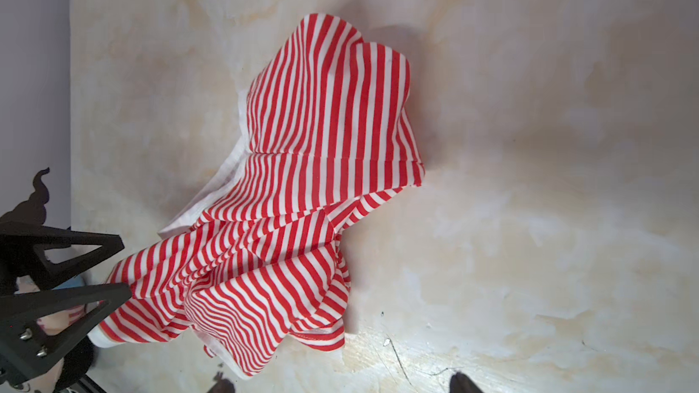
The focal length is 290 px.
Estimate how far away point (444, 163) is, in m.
0.199
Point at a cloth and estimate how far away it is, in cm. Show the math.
Location: (243, 277)
Edge pixels: (203, 340), (407, 62)
Apparent span = √((407 − 203)² + (340 − 62)²) = 345 px
True span ≈ 29.1 cm
Depth = focal length × true span / apparent span = 290 × 29.1 / 345 = 24.5 cm
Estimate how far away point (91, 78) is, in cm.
43.4
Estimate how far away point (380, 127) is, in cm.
18.3
